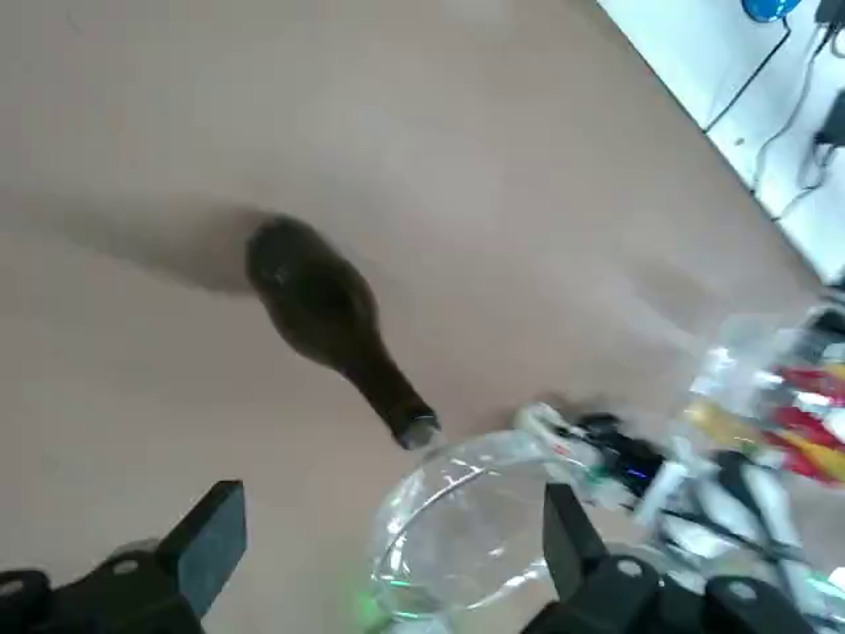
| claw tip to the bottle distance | 25.8 centimetres |
